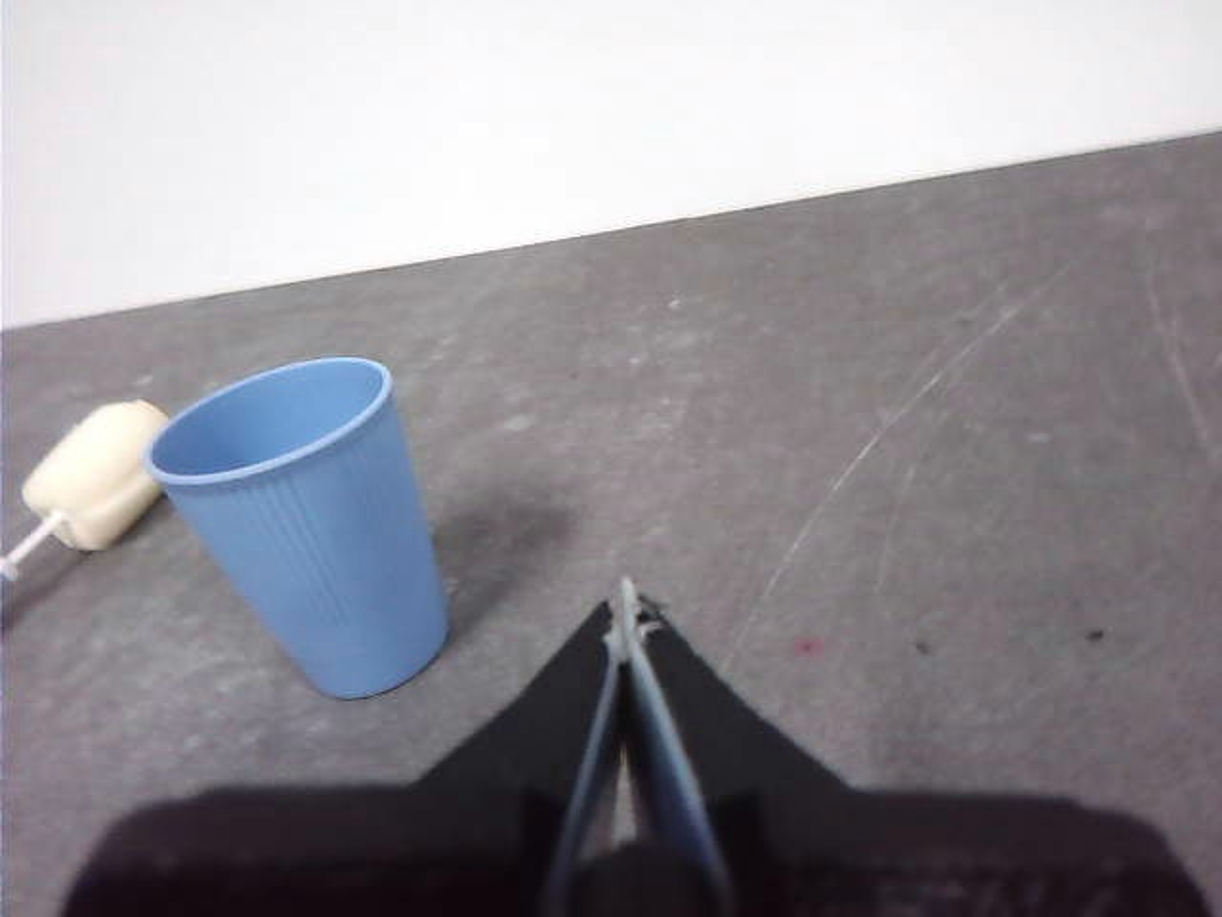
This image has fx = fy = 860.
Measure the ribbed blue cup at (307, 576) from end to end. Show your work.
Real size ~ 12.3 cm
Edges: (257, 375), (337, 695)
Size in the image = sqrt((337 - 257)**2 + (695 - 375)**2) = 330 px
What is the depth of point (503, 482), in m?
0.437
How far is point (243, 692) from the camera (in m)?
0.340
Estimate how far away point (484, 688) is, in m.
0.314
